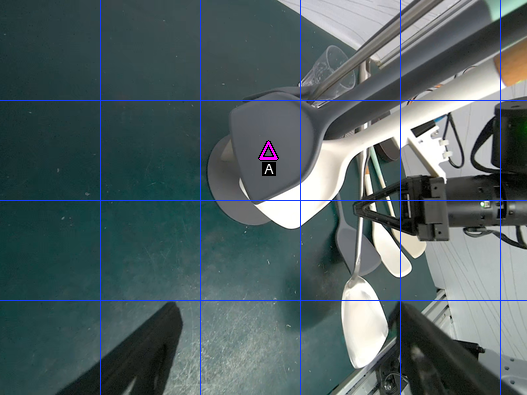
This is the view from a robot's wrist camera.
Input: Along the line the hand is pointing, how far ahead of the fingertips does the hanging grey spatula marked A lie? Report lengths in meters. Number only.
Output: 0.139
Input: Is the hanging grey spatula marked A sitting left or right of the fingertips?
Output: left
